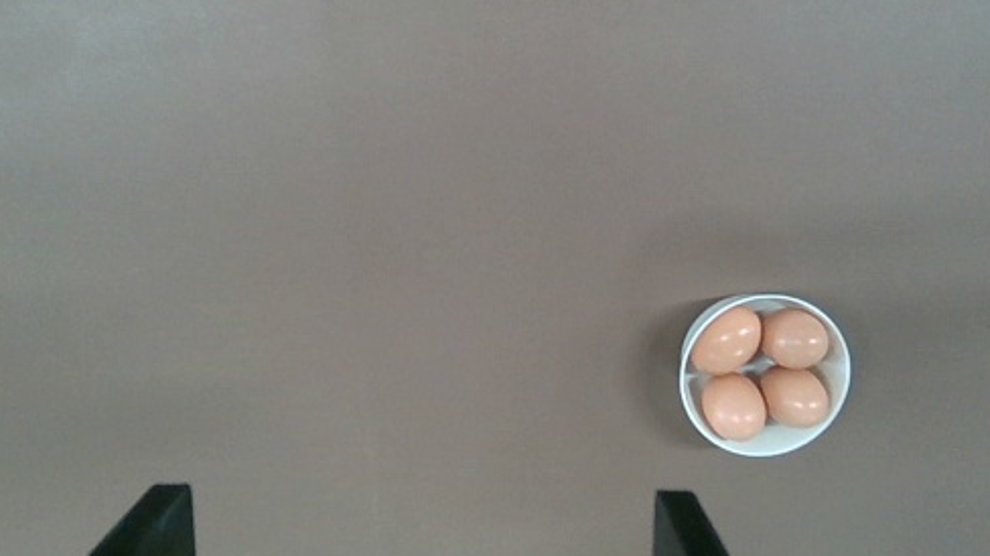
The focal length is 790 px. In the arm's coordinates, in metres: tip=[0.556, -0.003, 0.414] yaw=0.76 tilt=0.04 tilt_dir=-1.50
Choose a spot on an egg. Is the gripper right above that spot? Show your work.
Egg: pixel (731, 398)
Going straight down, the gripper lands at: (474, 220)
Gap right in the image ≈ 0.179 m
Gap up in the image ≈ -0.121 m
Image right, in the arm's axes = (cos(yaw), sin(yaw)) = (cos(0.76), sin(0.76)) = (0.725, 0.689)
Image up, in the arm's axes = (-sin(yaw), cos(yaw)) = (-0.689, 0.725)
Move = gap right · image right + gap up · image up = 0.179 · (0.725, 0.689) + (-0.121) · (-0.689, 0.725) = (0.213, 0.036) m
New position = tip + move = (0.556, -0.003) + (0.213, 0.036) = (0.769, 0.033) m
Length of the move = √(0.213² + 0.036²) = 0.216 m
Lined up (within 0.02 m)? 0.216 ≥ 0.02, so no
